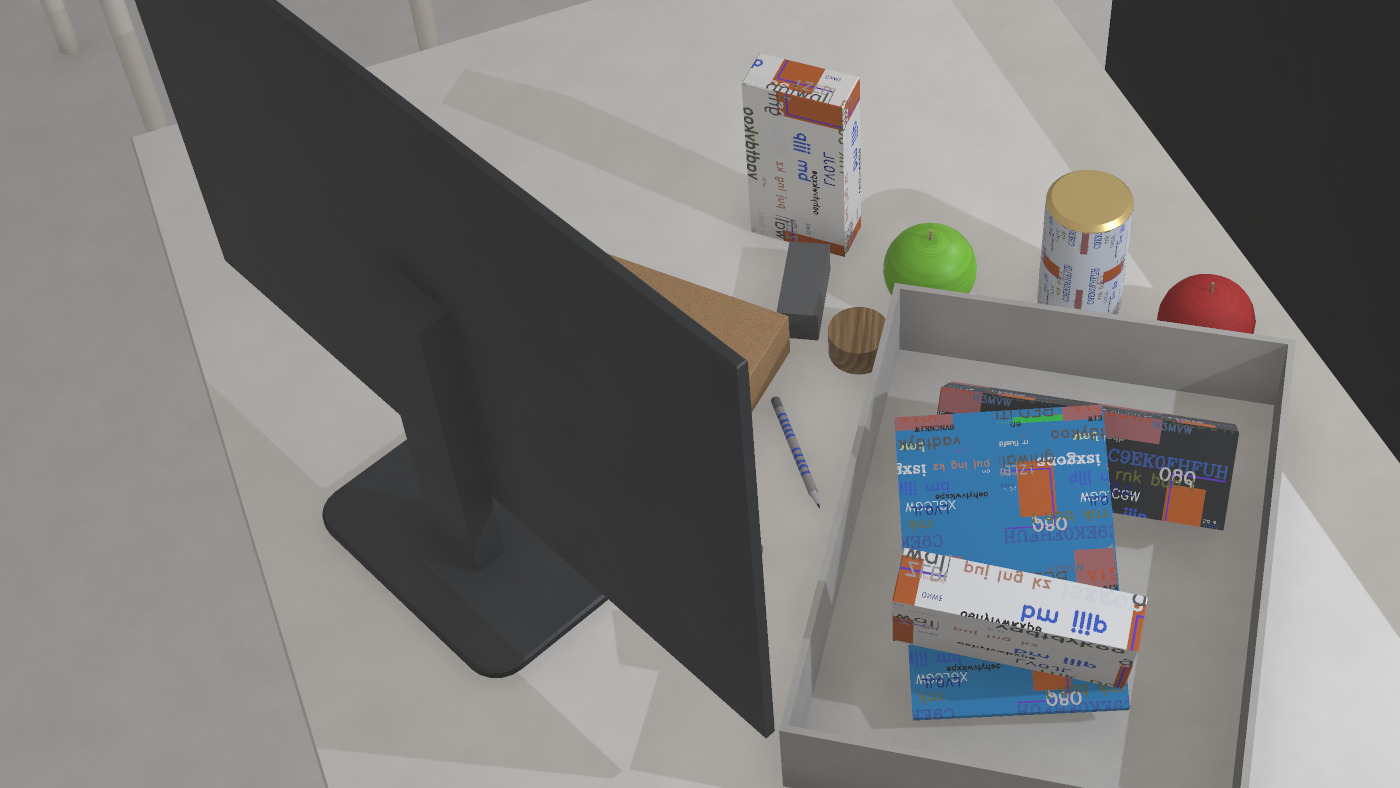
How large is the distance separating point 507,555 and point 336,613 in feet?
0.43

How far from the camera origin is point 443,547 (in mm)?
1602

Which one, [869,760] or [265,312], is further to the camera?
[265,312]

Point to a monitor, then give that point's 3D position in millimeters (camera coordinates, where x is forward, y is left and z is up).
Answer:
(480, 363), at (1402, 143, 20)

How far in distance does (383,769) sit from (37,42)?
1.85m

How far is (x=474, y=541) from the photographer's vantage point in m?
1.56

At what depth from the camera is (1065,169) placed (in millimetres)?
1820

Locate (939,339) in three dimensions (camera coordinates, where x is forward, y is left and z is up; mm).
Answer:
(1682, -187, 43)

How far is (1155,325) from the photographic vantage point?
1609mm

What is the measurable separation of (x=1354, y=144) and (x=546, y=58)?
0.72 m

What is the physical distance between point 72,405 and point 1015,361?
1370 mm

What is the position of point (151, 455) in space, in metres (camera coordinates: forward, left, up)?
(2.553, 0.649, -0.073)

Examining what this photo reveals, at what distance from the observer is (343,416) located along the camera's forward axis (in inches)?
66.95

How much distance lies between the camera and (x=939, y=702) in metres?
1.47

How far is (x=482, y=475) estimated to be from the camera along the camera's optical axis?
152.0 centimetres

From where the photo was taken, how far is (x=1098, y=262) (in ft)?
5.38

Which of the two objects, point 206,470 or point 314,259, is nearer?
point 314,259

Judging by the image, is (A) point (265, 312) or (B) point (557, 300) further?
(A) point (265, 312)

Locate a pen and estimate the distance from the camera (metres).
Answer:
(795, 449), 1.642 metres
